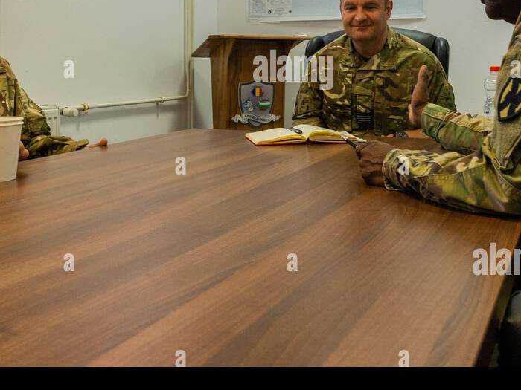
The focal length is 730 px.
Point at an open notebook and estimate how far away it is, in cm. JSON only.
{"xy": [299, 136], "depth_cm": 176.2}
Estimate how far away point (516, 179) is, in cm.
101.9
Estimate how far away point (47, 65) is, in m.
2.467
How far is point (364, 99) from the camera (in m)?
2.304
